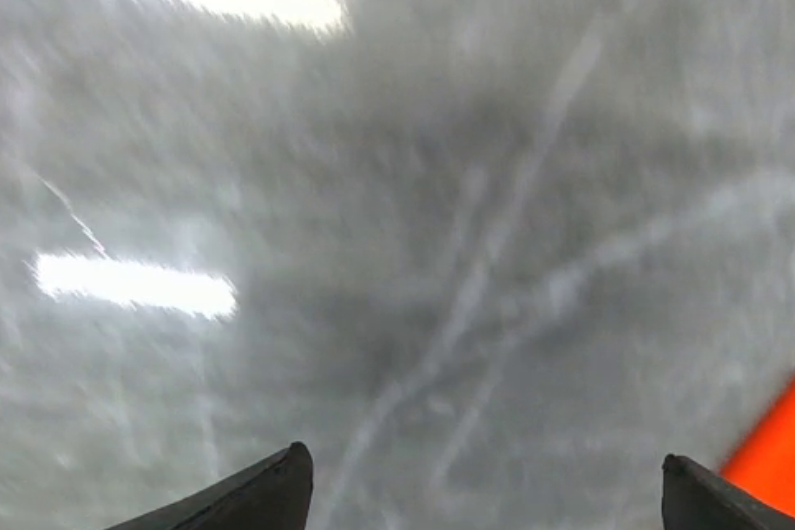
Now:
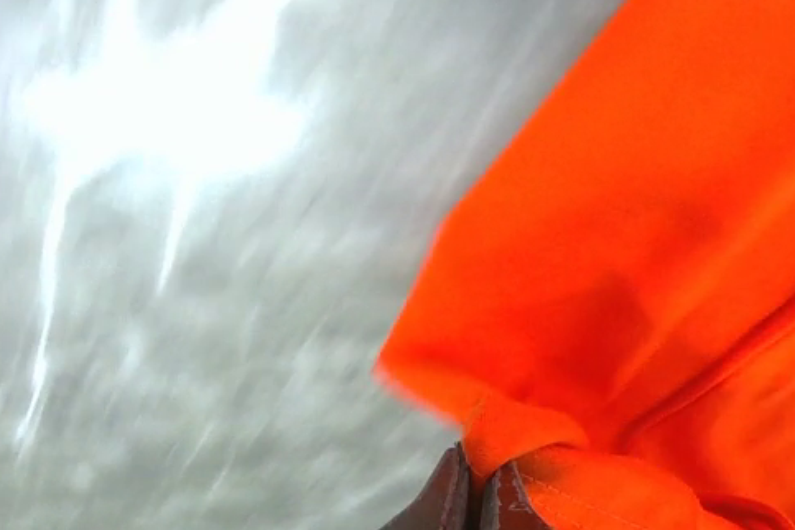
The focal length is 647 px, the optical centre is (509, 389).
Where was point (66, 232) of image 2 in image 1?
[375, 434]
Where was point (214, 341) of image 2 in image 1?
[462, 524]
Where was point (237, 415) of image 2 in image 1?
out of view
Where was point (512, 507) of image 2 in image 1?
on the gripper
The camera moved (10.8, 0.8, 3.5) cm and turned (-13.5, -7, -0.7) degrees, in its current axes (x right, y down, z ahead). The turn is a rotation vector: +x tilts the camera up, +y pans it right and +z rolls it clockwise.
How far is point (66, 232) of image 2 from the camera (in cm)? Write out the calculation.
Same point in image 1: (375, 434)
Lens distortion: small
Corrected for the turn = (375, 434) rotated by (13.5, 7, 0.7) degrees = (455, 280)
Shift in x = 455 - 66 = 389 px
Pixels from centre = 455 - 509 = -54 px
Depth = (focal length × move right - pixels from centre × move ahead) / shift = (647 × 10.8 - (-54) × 3.5) / 389 = (6987.6 - (-189)) / 389 = 7176.6 / 389 = 18.4 cm
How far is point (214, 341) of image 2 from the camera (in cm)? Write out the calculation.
Same point in image 1: (462, 524)
Lens distortion: small
Corrected for the turn = (462, 524) rotated by (13.5, 7, 0.7) degrees = (541, 369)
Shift in x = 541 - 214 = 327 px
Pixels from centre = 541 - 509 = 32 px
Depth = (focal length × move right - pixels from centre × move ahead) / shift = (647 × 10.8 - 32 × 3.5) / 327 = (6987.6 - 112) / 327 = 6875.6 / 327 = 21.0 cm
